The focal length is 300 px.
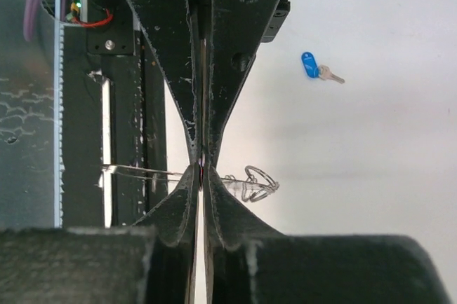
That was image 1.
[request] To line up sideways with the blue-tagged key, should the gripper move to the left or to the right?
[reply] right
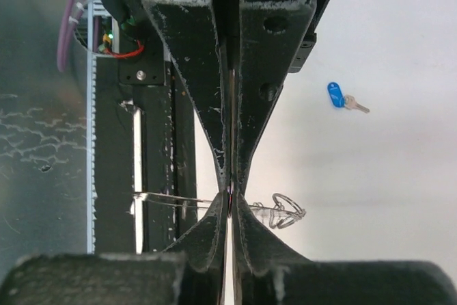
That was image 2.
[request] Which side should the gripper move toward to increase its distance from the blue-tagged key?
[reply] left
